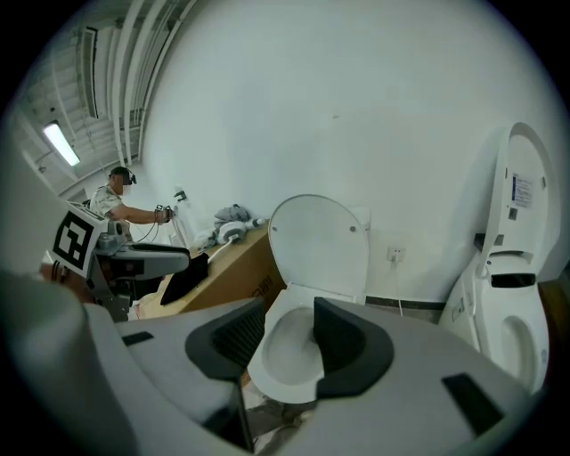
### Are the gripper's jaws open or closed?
They are open.

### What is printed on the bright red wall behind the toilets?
The wall isn't red; it's a plain, pale wall.

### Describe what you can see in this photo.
A wide, fisheye view past a gripper shows two white toilets with their lids up, standing near a plain pale wall. On the left there is a brown box or table with items on it, and a person wearing a dark cap or headset holds out an arm. Pipes and a bright light are visible on the ceiling.

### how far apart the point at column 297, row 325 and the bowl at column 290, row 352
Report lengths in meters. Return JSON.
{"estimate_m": 0.127}

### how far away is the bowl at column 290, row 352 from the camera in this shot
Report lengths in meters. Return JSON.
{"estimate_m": 0.477}

